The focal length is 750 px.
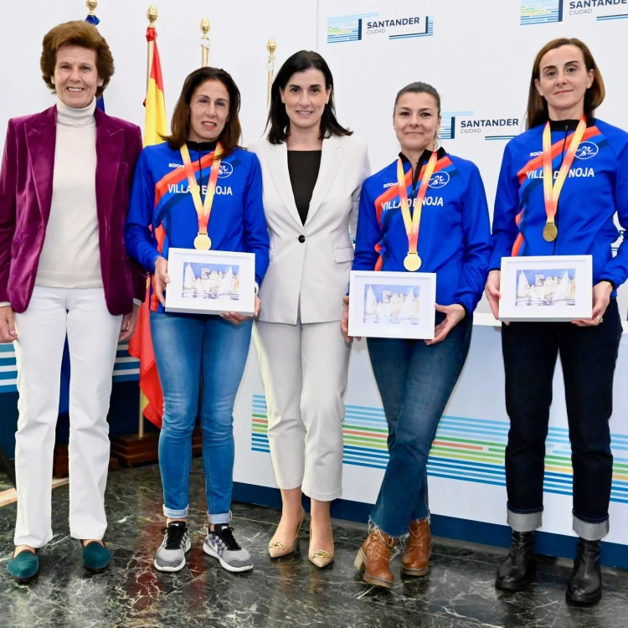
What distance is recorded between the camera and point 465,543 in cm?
289

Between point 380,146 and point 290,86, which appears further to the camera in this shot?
point 380,146

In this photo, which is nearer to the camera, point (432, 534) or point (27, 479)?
point (27, 479)

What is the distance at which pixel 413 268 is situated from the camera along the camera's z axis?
233 centimetres

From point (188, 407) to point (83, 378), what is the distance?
36 cm

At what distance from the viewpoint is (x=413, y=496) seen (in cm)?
237

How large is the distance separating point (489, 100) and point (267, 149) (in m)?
2.04

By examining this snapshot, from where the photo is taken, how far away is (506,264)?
2.25m

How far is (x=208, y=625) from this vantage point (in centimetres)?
217

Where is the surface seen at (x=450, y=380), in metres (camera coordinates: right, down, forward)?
(0.42, 0.21, 2.35)

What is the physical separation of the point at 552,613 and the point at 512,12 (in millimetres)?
3099

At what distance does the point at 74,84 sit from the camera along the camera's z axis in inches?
94.3

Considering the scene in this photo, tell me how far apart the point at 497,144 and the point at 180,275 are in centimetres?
245

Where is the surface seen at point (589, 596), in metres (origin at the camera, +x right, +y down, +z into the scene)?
(0.86, 0.88, 2.34)

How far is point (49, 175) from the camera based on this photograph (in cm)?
236

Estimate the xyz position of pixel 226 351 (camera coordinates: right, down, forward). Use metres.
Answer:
(-0.29, 0.12, 2.46)

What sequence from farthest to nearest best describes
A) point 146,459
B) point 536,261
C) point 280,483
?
point 146,459
point 280,483
point 536,261

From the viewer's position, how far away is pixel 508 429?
278 cm

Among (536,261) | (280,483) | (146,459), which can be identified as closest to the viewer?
(536,261)

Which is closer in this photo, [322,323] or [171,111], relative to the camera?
[322,323]

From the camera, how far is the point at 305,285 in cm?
249

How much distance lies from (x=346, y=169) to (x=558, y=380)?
3.47ft

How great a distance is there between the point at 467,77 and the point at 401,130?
6.72ft
